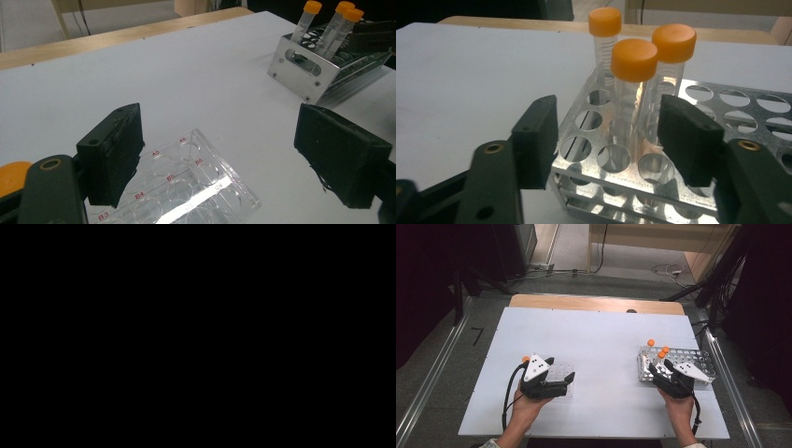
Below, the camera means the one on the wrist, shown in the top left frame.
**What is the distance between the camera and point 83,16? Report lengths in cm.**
I'd estimate 130.4cm.

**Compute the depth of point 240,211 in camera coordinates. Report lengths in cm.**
Somewhere near 13.5cm.

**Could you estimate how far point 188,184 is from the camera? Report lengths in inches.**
Close to 5.7in.

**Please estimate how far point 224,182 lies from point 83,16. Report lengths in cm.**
About 154.0cm apart.

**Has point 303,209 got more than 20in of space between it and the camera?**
No.

